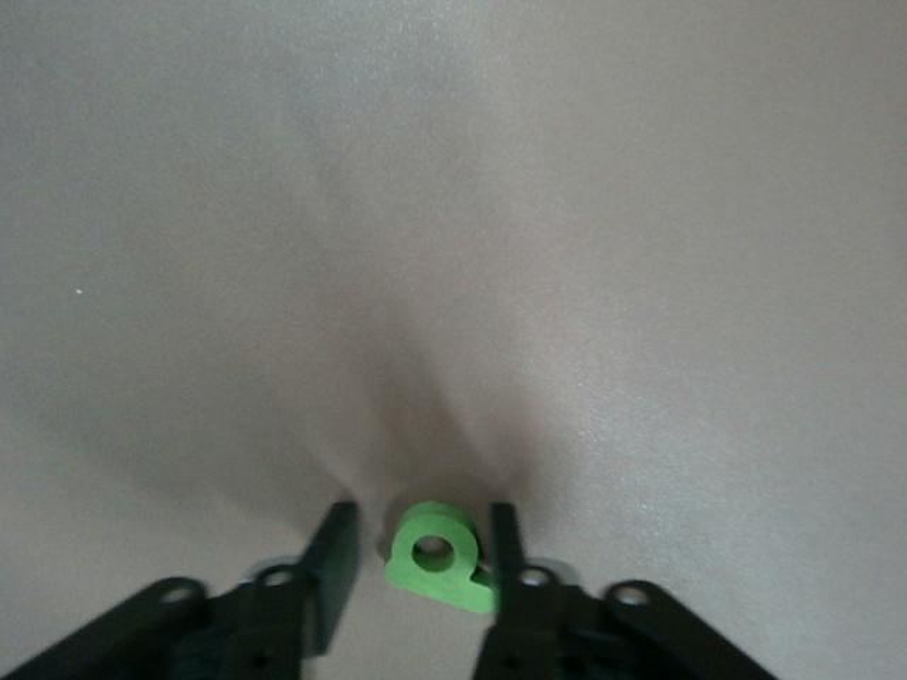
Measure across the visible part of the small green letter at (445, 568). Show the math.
True span ≈ 2.5 cm
Edge pixels: (435, 600), (464, 512)
Span in pixels = √((464 - 435)² + (600 - 512)²) = 93 px
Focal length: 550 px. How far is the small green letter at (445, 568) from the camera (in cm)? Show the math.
Depth = focal length × true span / span in pixels = 550 × 2.5 / 93 = 14.8 cm
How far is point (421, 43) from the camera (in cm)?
13.9
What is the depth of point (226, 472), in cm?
15.3
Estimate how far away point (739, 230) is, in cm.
14.6
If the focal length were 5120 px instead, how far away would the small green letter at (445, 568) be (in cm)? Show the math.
Depth = focal length × true span / span in pixels = 5120 × 2.5 / 93 = 137.6 cm
